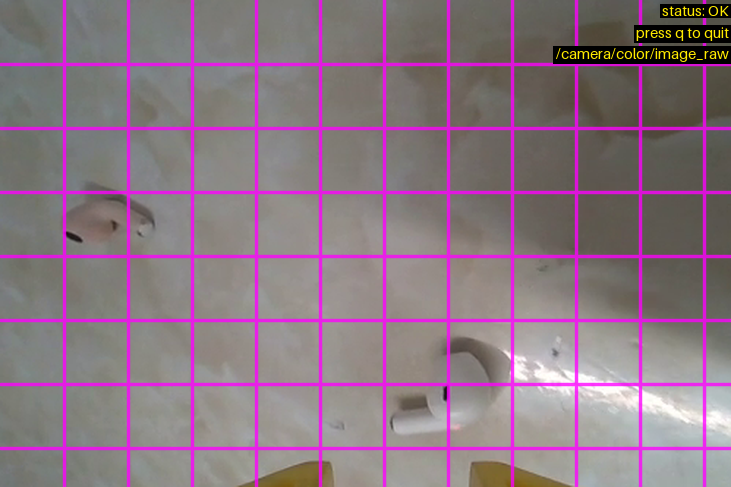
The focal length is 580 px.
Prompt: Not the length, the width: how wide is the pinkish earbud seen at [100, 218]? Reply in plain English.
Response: Close to 0.013 metres.

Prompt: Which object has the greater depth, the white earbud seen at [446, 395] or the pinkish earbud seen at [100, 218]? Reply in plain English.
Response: The pinkish earbud, it's more distant.

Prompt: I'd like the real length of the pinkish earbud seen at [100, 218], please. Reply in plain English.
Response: It measures roughly 0.028 metres.

